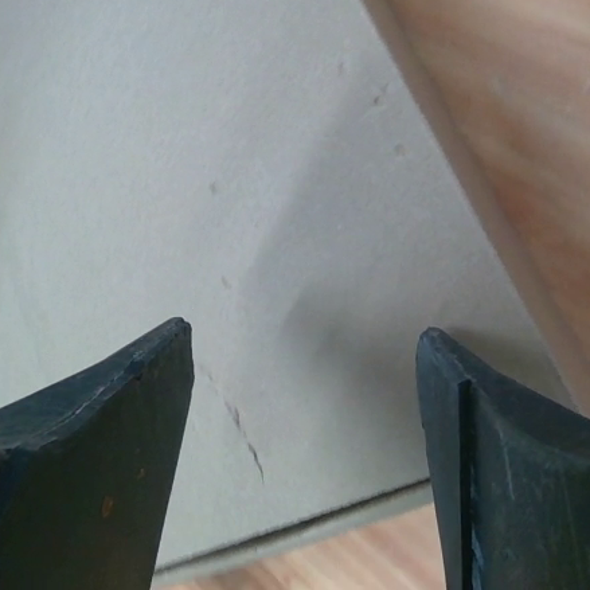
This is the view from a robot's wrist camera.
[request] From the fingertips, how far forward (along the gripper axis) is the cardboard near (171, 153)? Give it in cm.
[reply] About 6.4 centimeters.
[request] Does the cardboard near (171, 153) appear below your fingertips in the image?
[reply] No.
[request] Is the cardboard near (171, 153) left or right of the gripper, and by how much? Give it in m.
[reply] 0.044 meters left, more or less.
